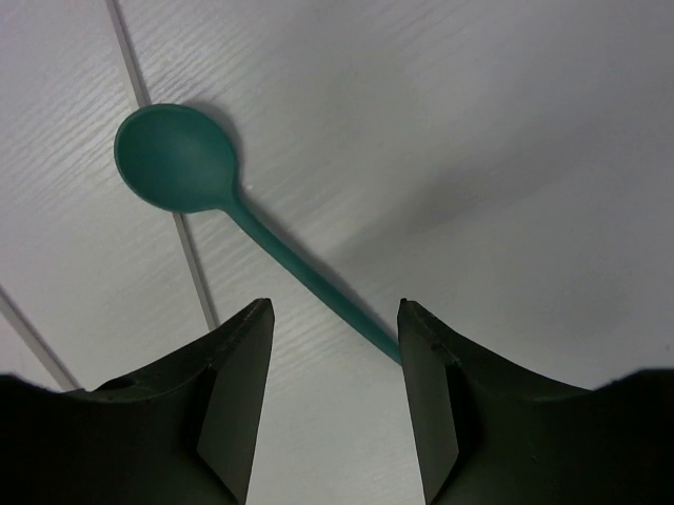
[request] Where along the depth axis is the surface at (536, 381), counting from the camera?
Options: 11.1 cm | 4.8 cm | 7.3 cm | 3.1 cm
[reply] 7.3 cm
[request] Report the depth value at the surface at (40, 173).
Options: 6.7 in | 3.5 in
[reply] 6.7 in
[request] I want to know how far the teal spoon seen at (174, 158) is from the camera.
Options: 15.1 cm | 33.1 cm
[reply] 15.1 cm
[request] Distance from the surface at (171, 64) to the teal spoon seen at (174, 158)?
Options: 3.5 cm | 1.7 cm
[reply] 3.5 cm
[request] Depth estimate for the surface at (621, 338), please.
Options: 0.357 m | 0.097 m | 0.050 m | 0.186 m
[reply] 0.186 m
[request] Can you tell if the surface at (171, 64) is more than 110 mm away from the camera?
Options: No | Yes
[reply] Yes
